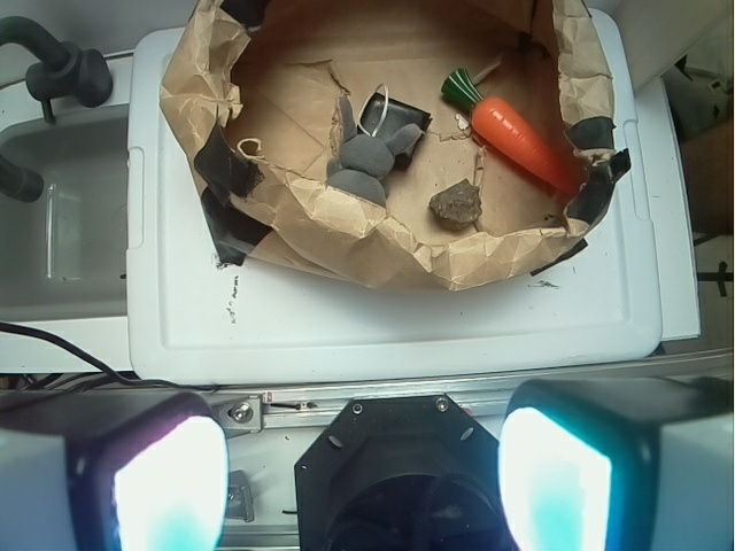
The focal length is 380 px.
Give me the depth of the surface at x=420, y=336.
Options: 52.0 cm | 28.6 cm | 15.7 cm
28.6 cm
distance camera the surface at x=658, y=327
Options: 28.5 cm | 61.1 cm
28.5 cm
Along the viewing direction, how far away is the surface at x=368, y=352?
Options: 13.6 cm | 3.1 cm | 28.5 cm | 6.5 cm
28.5 cm
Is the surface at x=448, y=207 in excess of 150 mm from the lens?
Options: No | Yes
Yes
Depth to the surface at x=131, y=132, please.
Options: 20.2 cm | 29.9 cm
29.9 cm
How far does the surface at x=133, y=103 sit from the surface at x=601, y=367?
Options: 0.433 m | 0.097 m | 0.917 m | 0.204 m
0.433 m
